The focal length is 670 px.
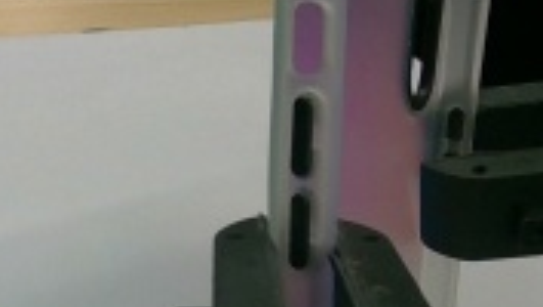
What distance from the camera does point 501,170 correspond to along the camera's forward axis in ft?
0.469

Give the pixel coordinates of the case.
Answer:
[366,59]

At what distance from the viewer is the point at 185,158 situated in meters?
0.391

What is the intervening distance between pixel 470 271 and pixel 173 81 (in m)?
0.231

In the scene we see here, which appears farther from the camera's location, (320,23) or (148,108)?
(148,108)

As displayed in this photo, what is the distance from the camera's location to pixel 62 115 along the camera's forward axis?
0.382 m

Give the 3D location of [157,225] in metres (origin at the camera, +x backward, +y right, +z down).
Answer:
(-0.333, -0.058, 0.037)

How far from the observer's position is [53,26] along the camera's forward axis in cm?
48.3

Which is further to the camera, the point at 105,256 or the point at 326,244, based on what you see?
the point at 105,256

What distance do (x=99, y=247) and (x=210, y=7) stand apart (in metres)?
0.343

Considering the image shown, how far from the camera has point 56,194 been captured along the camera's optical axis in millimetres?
324

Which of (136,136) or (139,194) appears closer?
(139,194)

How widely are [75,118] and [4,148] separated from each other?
5.4 centimetres

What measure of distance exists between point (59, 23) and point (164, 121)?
13.4cm

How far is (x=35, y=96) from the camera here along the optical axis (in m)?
0.387

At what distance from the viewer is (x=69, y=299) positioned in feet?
0.893

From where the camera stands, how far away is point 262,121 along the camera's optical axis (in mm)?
463

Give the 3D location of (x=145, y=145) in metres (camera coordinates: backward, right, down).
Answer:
(-0.386, -0.073, -0.004)
